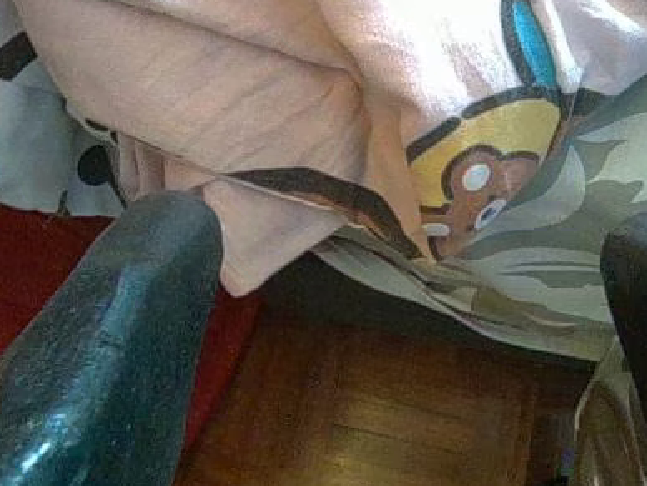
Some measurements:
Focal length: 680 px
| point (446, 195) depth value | 205 mm |
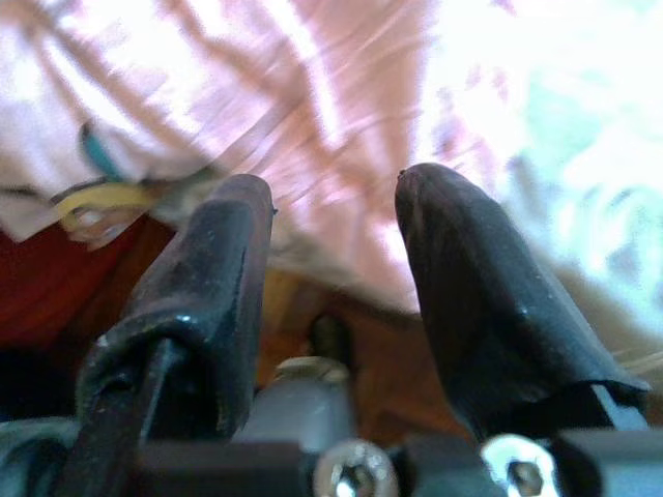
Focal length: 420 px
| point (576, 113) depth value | 246 mm |
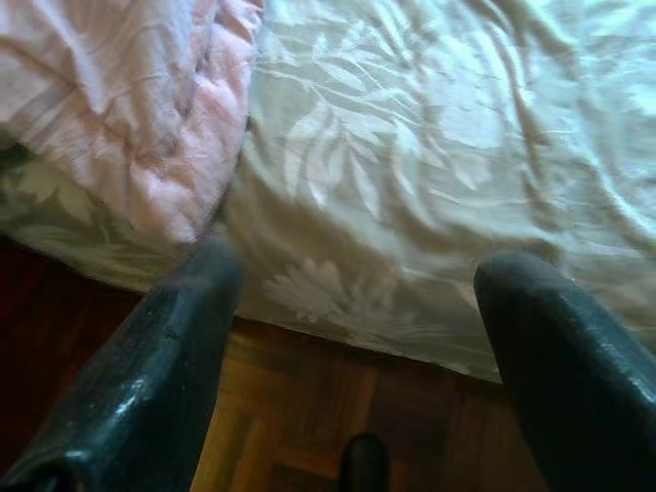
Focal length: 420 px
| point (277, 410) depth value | 691 mm |
